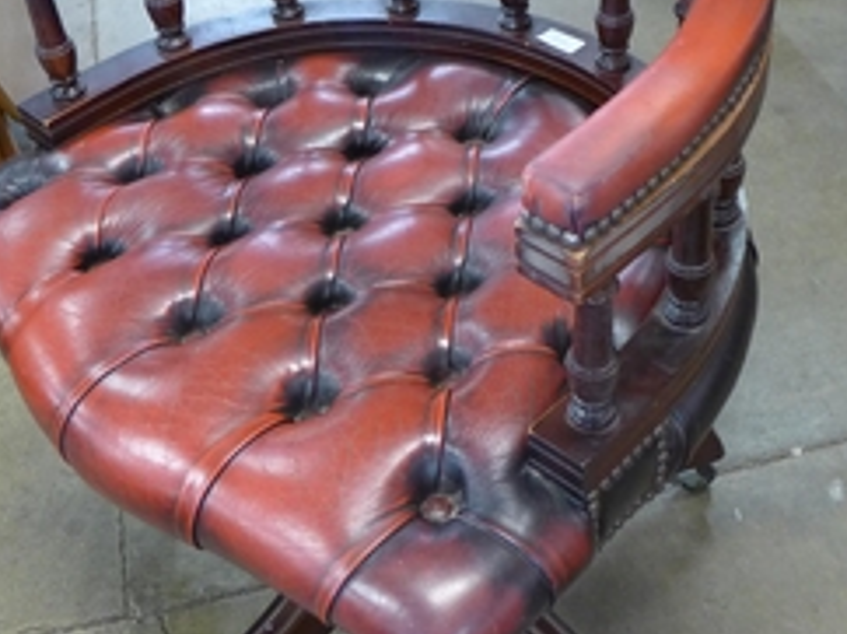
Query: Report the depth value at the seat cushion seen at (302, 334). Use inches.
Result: 42.2 inches.
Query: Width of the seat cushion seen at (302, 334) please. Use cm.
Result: 42.7 centimetres.
